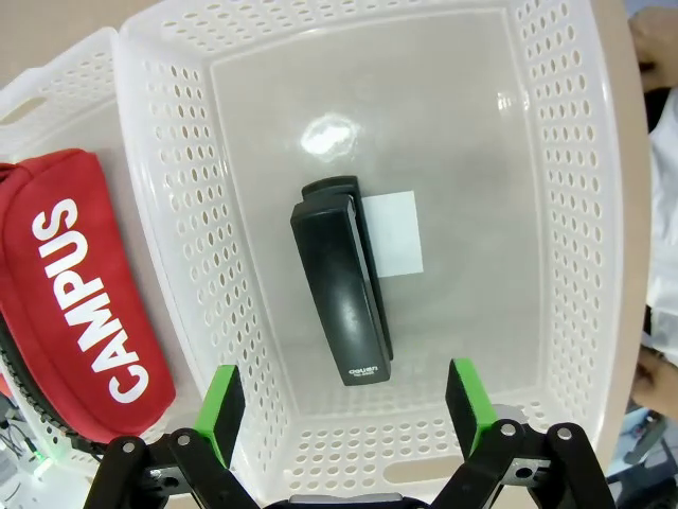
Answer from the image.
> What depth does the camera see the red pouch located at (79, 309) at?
about 21 cm
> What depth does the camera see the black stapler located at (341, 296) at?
about 19 cm
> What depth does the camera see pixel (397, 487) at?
about 20 cm
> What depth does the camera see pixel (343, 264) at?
about 18 cm
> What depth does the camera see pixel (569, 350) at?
about 20 cm
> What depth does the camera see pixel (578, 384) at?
about 19 cm
